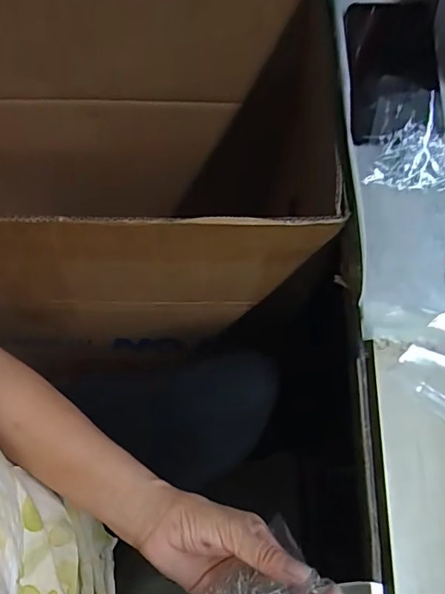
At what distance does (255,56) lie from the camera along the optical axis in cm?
69.9

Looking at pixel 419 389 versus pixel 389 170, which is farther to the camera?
pixel 389 170

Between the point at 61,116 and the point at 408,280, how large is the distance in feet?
1.92

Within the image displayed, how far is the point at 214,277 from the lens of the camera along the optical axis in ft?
1.70

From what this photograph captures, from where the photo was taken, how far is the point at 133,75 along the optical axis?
2.291 feet

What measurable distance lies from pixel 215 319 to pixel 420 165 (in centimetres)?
26.9

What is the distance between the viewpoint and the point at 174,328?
0.62 meters

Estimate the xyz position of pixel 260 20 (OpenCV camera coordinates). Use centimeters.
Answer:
(3.5, -32.2, 65.6)

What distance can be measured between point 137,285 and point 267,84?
0.38m

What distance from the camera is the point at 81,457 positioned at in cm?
32.0

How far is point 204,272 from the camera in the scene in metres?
0.51

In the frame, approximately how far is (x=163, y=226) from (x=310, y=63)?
15.67 inches

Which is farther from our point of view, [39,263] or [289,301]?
[289,301]

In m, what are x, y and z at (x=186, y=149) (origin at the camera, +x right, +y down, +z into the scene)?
(-0.072, -0.239, 0.848)

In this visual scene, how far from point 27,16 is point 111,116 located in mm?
175

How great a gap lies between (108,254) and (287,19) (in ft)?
1.31

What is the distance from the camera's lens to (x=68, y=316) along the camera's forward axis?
1.901 feet

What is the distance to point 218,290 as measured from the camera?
54.8cm

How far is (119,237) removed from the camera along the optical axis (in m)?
0.44

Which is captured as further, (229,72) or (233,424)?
(229,72)

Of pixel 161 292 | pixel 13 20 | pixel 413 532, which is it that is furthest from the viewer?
pixel 13 20

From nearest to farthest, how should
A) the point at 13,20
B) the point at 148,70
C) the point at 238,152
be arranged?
the point at 13,20
the point at 148,70
the point at 238,152

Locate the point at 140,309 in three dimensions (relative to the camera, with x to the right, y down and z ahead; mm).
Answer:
(-107, 19, 570)
